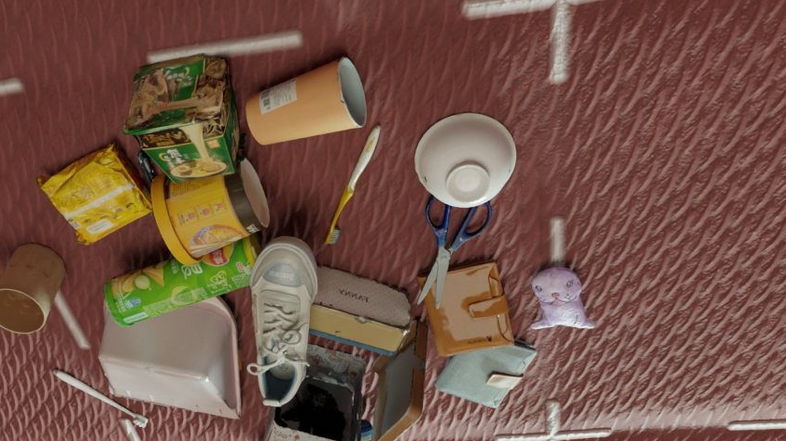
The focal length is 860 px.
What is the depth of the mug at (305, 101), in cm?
96.9
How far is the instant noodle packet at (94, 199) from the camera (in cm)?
111.1
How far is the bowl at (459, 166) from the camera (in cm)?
99.7
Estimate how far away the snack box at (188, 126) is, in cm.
98.9
